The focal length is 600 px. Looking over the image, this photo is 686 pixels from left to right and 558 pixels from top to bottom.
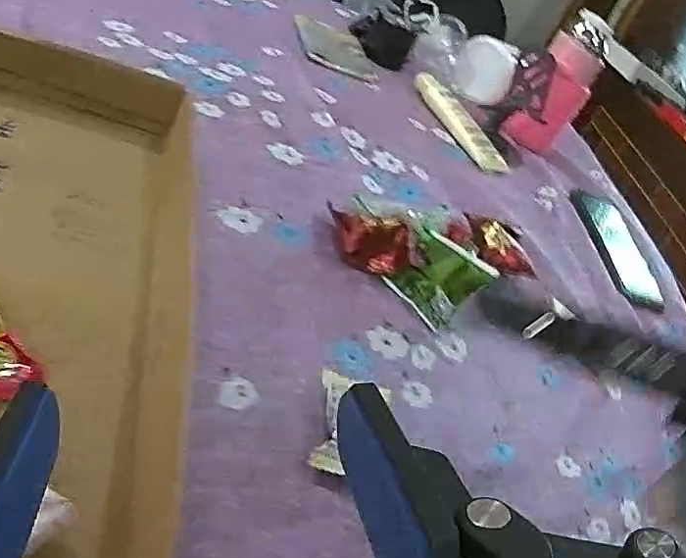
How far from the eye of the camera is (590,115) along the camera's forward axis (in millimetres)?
1537

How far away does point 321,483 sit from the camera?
24.7 centimetres

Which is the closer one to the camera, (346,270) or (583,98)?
(346,270)

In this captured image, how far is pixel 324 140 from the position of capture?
457 mm

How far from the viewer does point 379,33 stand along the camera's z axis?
657mm

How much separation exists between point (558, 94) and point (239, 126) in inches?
16.54

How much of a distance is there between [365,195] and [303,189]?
55mm

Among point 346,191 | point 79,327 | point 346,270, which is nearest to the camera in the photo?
point 79,327

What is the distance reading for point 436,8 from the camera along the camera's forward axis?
1584 millimetres

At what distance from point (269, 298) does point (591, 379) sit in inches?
10.35

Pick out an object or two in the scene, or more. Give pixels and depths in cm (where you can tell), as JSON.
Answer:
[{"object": "boxed strip", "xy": [463, 125], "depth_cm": 60.6}, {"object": "shallow cardboard tray", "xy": [173, 247], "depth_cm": 26.6}, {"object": "pink bottle", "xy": [556, 90], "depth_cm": 64.9}, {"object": "pale packet", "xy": [330, 429]}, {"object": "white cup", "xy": [487, 66], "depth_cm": 69.1}, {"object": "dark phone", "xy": [619, 252], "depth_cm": 59.9}]

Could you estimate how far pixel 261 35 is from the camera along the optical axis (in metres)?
0.571

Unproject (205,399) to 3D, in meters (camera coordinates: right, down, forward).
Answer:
(-0.057, 0.052, 0.247)

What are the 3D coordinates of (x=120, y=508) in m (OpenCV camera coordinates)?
(-0.074, 0.082, 0.191)

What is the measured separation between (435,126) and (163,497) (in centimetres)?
51.7

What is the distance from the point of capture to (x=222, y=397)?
0.830ft

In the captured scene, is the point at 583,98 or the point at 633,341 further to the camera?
the point at 583,98

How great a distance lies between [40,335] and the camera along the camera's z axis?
0.219 metres
